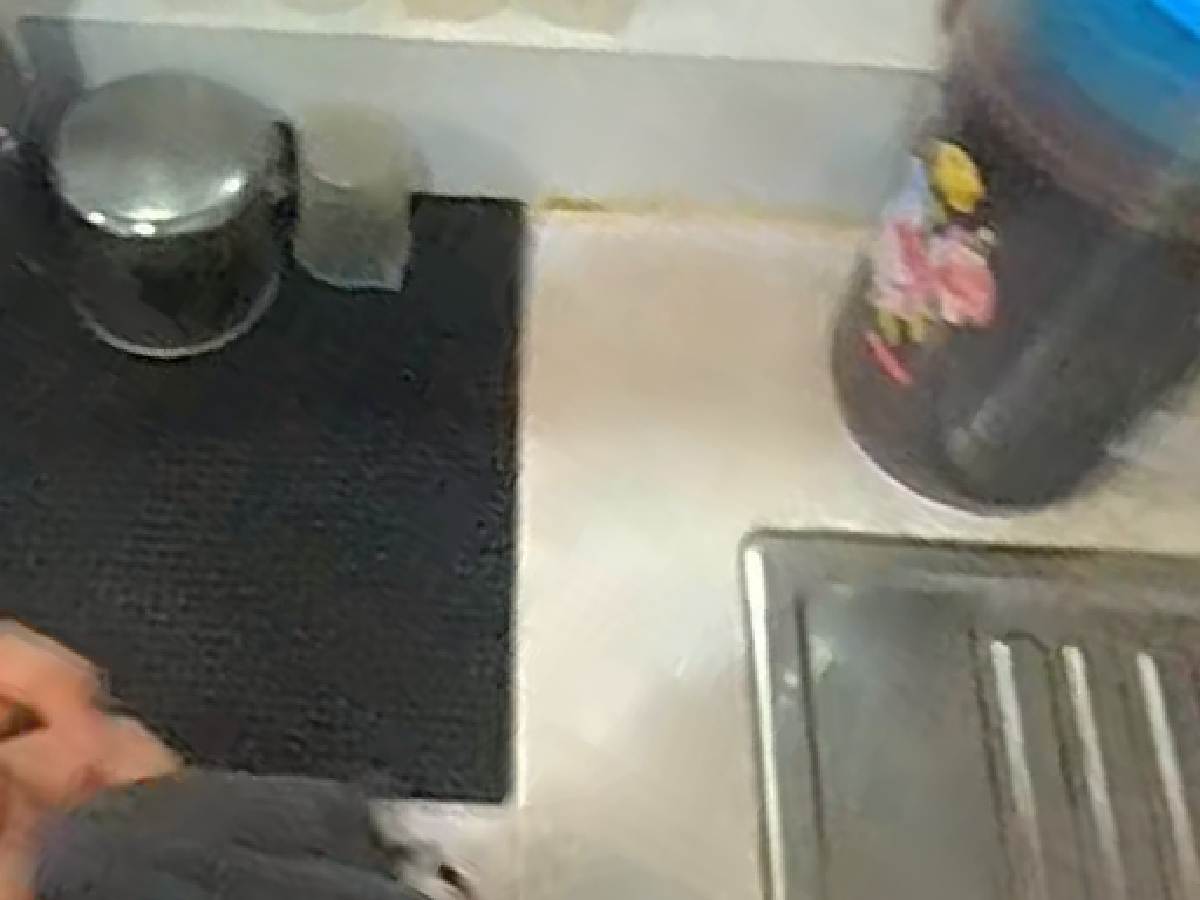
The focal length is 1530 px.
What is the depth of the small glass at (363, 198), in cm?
68.4
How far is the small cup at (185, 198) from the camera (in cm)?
67.8
